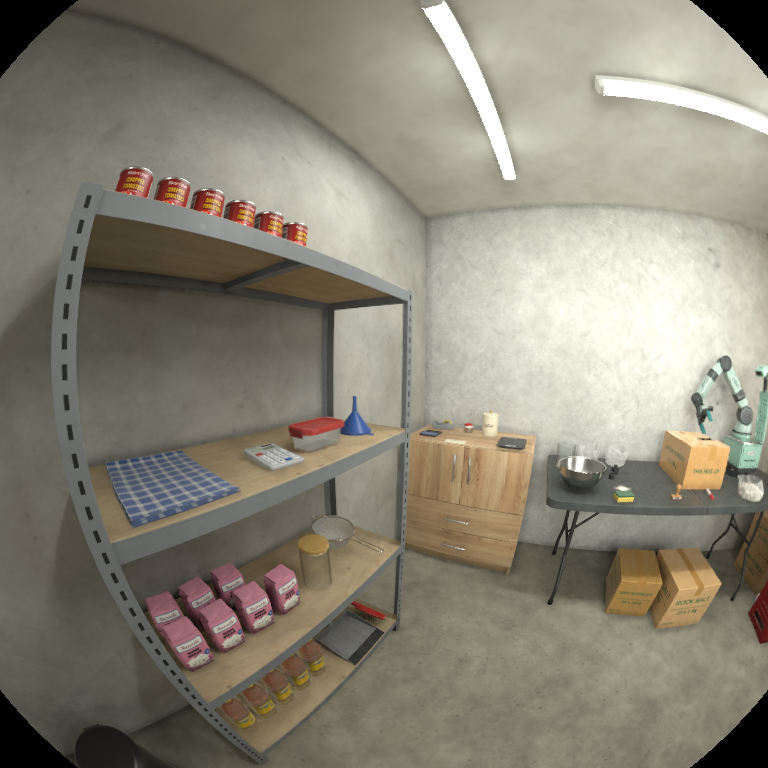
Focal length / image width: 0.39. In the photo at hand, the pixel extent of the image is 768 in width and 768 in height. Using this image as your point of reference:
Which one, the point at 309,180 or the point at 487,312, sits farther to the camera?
the point at 487,312

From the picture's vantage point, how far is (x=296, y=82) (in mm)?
711

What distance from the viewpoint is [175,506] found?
1.276ft

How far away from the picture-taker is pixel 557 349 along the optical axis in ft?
5.620

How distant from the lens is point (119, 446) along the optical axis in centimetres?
53.7

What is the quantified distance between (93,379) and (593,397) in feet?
7.775

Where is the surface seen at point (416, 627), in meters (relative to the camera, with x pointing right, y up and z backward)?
(0.168, -1.259, -1.162)

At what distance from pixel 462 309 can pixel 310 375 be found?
1313 mm

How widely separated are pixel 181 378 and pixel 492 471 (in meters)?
1.549

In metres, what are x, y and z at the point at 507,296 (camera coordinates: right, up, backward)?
(0.850, 0.602, -1.857)

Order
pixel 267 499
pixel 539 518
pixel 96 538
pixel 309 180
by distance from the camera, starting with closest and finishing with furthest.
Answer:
pixel 96 538
pixel 267 499
pixel 309 180
pixel 539 518

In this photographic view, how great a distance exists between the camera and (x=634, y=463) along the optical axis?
1392 millimetres

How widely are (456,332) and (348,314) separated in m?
0.984

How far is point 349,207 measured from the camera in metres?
1.297

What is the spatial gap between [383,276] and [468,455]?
1137 millimetres

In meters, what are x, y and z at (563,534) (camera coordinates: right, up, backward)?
(1.326, -1.111, -1.710)

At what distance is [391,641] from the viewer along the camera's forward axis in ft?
3.502

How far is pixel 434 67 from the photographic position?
64.9cm

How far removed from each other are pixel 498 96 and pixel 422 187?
915 millimetres

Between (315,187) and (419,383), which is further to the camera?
(419,383)

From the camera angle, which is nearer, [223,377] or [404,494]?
[223,377]

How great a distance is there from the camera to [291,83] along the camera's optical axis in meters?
0.712

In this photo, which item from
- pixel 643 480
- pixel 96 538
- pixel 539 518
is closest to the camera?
pixel 96 538
